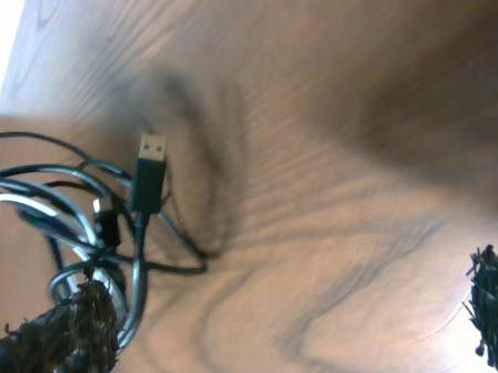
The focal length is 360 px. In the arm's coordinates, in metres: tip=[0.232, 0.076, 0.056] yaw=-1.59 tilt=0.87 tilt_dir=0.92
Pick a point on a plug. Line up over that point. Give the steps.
Plug: at (148, 179)
Spot straight below the gripper: (401, 263)
Offset right in the picture ≈ -0.101 m
Offset up in the picture ≈ 0.034 m
Picture right, in the arm's axes = (cos(yaw), sin(yaw)) = (cos(-1.59), sin(-1.59)) = (-0.019, -1.000)
Picture up, in the arm's axes = (-sin(yaw), cos(yaw)) = (1.000, -0.019)
Move = offset right × picture right + offset up × picture up = -0.101 × (-0.019, -1.000) + 0.034 × (1.000, -0.019) = (0.036, 0.100) m
New position = tip + move = (0.232, 0.076) + (0.036, 0.100) = (0.268, 0.176) m
Length of the move = √(0.036² + 0.100²) = 0.106 m
Lined up before moving (within 0.02 m)? 0.106 ≥ 0.02, so no
